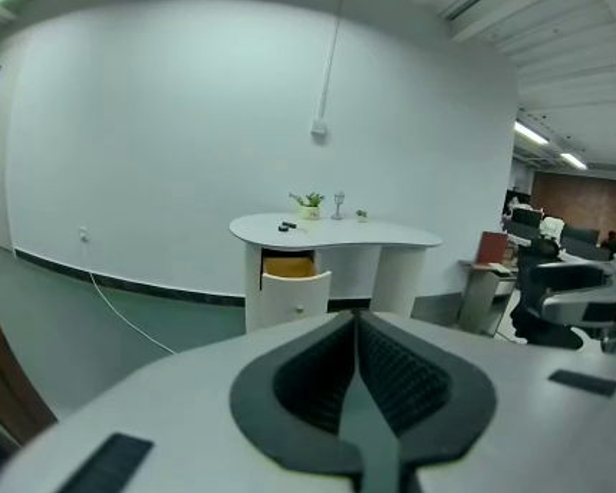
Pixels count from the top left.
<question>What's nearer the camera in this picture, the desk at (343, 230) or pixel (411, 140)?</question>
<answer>desk at (343, 230)</answer>
